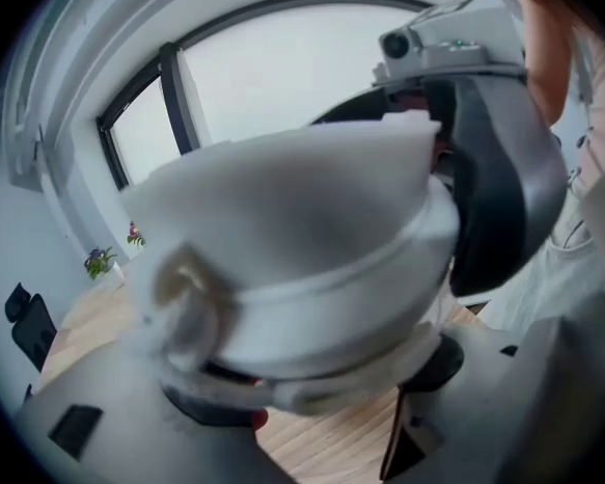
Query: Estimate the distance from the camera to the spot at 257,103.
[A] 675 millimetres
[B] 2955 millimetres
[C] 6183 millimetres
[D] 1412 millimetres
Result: [A] 675 millimetres
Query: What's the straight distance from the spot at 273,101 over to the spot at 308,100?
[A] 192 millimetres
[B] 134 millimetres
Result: [A] 192 millimetres
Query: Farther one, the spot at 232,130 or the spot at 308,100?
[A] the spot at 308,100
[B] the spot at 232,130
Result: [B] the spot at 232,130
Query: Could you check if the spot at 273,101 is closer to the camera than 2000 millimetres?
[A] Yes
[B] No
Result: [A] Yes
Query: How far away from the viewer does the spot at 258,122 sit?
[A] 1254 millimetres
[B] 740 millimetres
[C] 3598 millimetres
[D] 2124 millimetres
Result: [B] 740 millimetres
